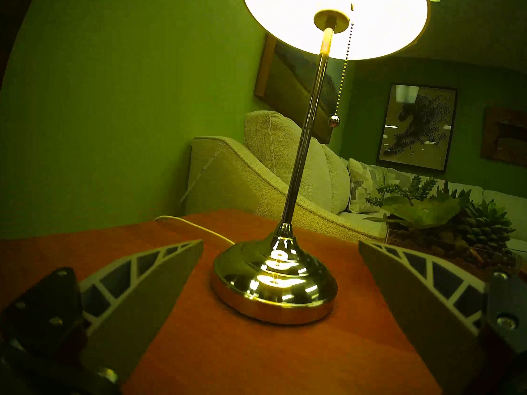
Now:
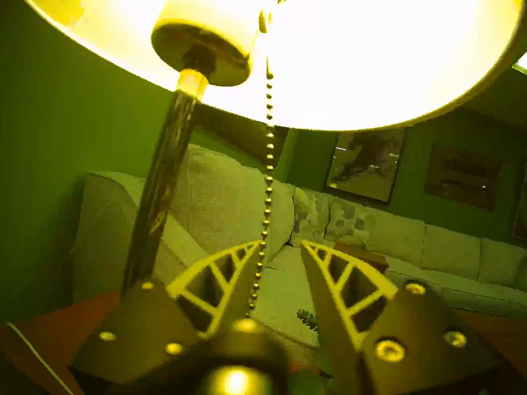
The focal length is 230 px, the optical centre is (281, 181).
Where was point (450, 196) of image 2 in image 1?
[506, 159]
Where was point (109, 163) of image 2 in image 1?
[206, 133]
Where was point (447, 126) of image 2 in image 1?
[496, 88]
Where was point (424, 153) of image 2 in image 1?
[476, 118]
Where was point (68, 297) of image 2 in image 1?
hidden
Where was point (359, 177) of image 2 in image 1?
[411, 147]
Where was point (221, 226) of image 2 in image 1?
hidden
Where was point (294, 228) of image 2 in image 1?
[351, 195]
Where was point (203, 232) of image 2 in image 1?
[284, 174]
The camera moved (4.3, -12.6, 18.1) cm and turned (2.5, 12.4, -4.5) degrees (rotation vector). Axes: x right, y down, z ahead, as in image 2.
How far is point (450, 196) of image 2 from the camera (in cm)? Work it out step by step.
In image 1: (506, 159)
Lens distortion: too large to triangulate
Depth ≈ 238.4 cm
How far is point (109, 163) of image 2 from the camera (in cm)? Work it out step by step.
In image 1: (206, 133)
Lens distortion: too large to triangulate
Depth ≈ 60.4 cm
